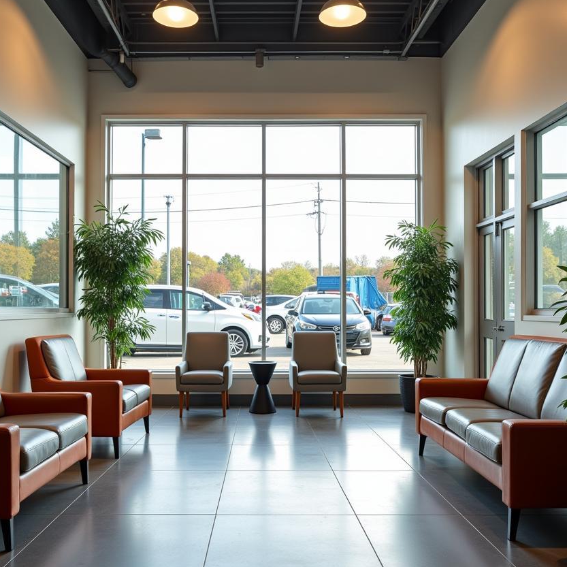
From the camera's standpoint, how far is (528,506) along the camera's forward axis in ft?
11.2

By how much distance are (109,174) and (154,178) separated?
0.60 metres

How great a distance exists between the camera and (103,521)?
360 cm

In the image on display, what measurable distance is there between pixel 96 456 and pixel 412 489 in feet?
8.95

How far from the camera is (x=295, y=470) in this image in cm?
478

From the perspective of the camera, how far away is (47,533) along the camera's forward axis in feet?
11.2

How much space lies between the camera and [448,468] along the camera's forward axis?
16.1 feet

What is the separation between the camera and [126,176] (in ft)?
27.0

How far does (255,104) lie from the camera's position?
8.19m

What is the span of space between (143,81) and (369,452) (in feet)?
18.5

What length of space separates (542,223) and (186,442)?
3.87m

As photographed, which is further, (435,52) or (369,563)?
(435,52)

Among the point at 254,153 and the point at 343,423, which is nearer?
the point at 343,423

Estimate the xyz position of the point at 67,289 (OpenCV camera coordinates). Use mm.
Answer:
(-2569, 73, 7214)

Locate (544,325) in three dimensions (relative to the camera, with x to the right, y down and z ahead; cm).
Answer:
(223, 36, 532)

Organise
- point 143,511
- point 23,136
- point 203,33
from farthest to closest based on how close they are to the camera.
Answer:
point 203,33, point 23,136, point 143,511

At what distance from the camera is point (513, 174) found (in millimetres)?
6407

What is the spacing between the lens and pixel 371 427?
21.7ft

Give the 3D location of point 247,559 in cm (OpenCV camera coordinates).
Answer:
(-18, 139, 304)

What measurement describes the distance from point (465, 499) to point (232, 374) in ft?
13.5

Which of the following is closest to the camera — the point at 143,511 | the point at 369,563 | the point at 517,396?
the point at 369,563

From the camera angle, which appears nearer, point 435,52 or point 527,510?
point 527,510

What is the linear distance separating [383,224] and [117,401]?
15.1ft
